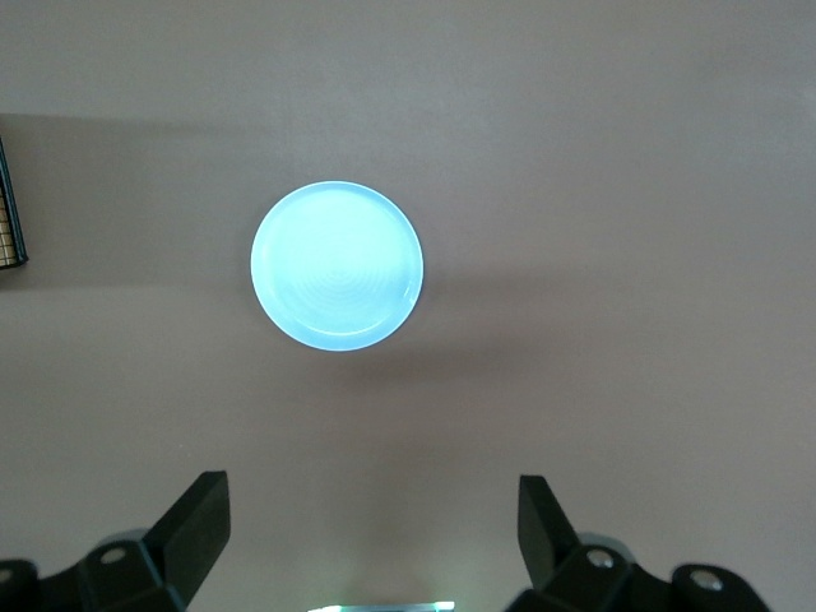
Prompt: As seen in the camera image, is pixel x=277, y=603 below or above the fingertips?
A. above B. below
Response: B

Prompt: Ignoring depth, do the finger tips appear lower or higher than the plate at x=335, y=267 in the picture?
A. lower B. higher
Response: A

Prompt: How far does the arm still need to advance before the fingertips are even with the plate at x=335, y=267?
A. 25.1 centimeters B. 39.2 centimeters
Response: B

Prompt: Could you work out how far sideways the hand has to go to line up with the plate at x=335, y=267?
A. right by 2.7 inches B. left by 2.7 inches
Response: B

